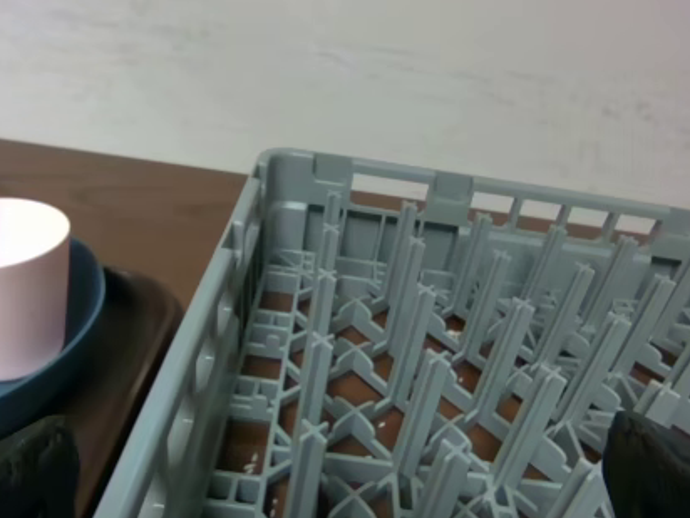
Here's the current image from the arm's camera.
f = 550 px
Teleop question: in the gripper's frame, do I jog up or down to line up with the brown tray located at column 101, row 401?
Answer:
down
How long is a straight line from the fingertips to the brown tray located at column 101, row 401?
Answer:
approx 0.246 m
